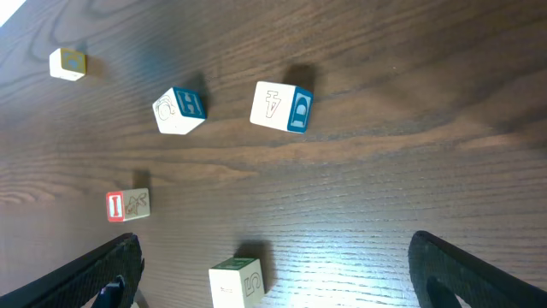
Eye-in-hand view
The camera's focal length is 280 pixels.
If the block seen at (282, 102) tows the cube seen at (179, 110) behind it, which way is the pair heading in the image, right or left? Right
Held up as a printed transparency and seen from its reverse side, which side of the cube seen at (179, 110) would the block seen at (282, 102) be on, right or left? Left
